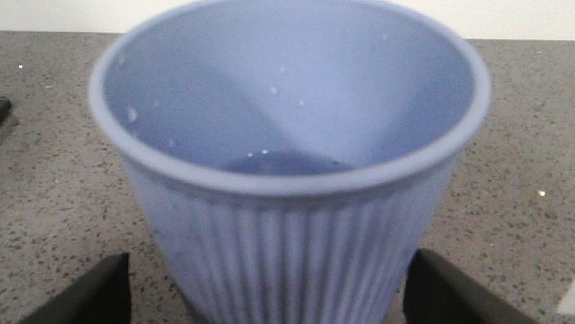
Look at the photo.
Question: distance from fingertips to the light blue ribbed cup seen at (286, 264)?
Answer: Around 3.6 centimetres.

